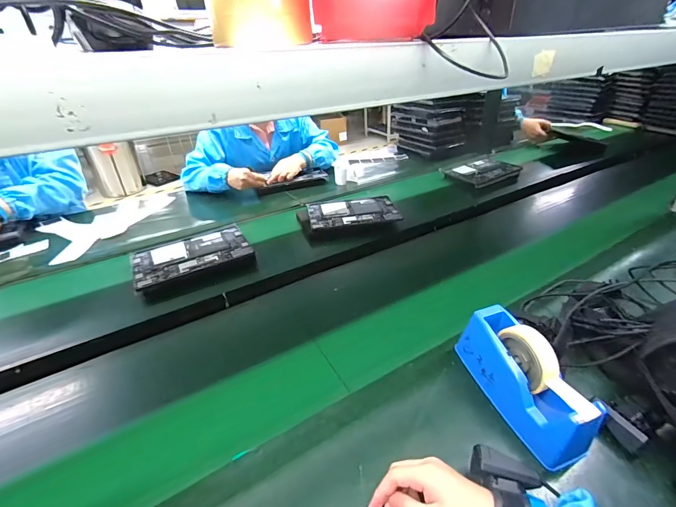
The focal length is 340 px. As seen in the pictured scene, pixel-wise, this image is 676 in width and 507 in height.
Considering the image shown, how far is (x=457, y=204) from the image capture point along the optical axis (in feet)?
3.982

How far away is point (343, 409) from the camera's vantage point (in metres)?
0.504

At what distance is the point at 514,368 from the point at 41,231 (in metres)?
1.215

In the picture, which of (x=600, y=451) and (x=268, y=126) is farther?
(x=268, y=126)

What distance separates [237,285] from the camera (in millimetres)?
816

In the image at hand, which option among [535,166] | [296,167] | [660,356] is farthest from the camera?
[535,166]

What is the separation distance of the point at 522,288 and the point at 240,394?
2.349 ft

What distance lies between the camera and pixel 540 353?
1.468ft

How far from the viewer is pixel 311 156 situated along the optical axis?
1.239 m

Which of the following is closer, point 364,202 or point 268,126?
point 364,202

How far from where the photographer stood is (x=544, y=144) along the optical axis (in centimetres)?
147.2

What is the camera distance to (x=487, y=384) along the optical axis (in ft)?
1.656

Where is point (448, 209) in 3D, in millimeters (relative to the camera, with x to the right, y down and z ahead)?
(411, -164, 1244)

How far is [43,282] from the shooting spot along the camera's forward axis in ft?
2.642

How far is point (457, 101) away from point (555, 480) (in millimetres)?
1290

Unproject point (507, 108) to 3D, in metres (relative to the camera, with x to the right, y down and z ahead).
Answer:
(0.790, -0.672, 1.535)

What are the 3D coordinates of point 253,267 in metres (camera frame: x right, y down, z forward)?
(-0.200, 0.031, 0.830)

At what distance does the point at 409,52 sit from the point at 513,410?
462 mm

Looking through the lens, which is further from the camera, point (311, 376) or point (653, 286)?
point (653, 286)

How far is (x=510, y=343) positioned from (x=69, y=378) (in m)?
0.702

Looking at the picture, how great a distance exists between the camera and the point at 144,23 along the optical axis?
284 mm

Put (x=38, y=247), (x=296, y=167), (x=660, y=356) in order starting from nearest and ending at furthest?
(x=660, y=356) → (x=38, y=247) → (x=296, y=167)

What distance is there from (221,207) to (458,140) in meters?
0.996
